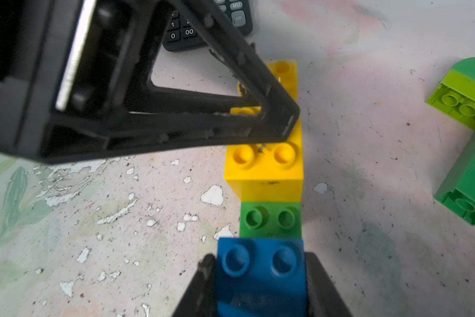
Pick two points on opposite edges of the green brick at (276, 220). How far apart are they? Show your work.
True size ≈ 2.9 cm
Endpoints: (240, 220), (301, 220)
Size in pixels = 301 − 240 = 61 px
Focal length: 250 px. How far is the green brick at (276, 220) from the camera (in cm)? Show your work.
Depth = focal length × true size ÷ size in pixels = 250 × 2.9 ÷ 61 = 11.9 cm
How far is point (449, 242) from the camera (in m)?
0.196
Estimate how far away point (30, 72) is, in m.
0.058
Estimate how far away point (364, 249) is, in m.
0.201
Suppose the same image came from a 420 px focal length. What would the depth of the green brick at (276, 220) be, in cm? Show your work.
Depth = focal length × true size ÷ size in pixels = 420 × 2.9 ÷ 61 = 20.0 cm
